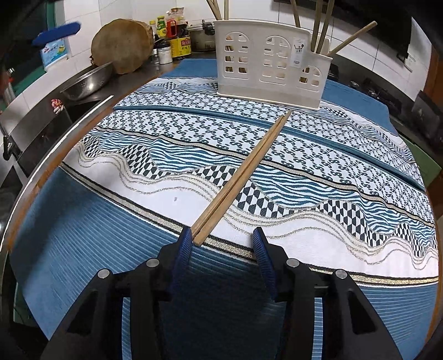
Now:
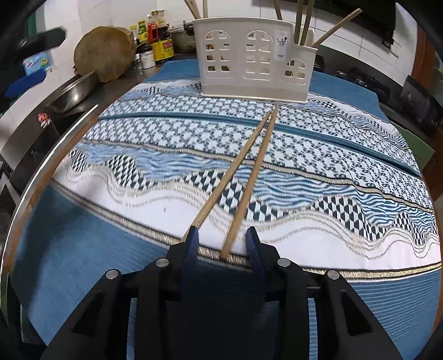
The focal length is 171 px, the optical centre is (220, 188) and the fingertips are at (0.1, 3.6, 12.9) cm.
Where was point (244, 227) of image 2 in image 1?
[251, 221]
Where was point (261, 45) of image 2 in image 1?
[279, 50]
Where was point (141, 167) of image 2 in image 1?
[155, 157]
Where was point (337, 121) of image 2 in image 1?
[347, 129]
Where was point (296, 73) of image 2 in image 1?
[311, 80]
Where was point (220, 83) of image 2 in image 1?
[236, 84]
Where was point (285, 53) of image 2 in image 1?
[301, 60]
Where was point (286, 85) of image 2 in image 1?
[300, 91]
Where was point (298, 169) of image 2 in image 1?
[305, 172]
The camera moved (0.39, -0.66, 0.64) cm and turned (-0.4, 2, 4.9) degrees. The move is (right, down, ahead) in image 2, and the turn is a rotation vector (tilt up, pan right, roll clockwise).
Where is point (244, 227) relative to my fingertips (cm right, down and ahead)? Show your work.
In image 1: (251, 221)
Lens distortion: small
With the camera's turn undone = (251, 221) rotated by (0.4, -2, -4.9) degrees = (247, 217)
Parallax in y = 217 - 227 = -10 px
Pixels from centre = 217 - 188 = 29 px
Depth = (focal length * move down - pixels from centre * move ahead) / parallax = (171 * (-0.66) - 29 * 0.64) / (-10) = (-112.86 - 18.56) / (-10) = -131.42 / (-10) = 13.1 cm
Right of the camera = (x - centre x) * depth / focal length = (244 - 220) * 13.1 / 171 = 1.8 cm
Down from the camera = (y - centre y) * depth / focal length = (227 - 188) * 13.1 / 171 = 3.0 cm
From the fingertips = (right, down, depth) - fingertips = (1.8, 3.0, 13.1) - (0.1, 3.6, 12.9) = (1.7, -0.6, 0.2) cm
Is that point where the fingertips would close? yes
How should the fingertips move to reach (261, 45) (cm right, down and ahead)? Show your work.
In image 1: (279, 50)
Lens distortion: too large to triangulate
Depth by eye ≈ 17.6 cm
Right of the camera ≈ 5.9 cm
Down from the camera ≈ -20.6 cm
From the fingertips = (right, down, depth) - fingertips = (5.9, -20.6, 17.6) - (0.1, 3.6, 12.9) = (5.8, -24.2, 4.7) cm
Is that point where the fingertips would close? no
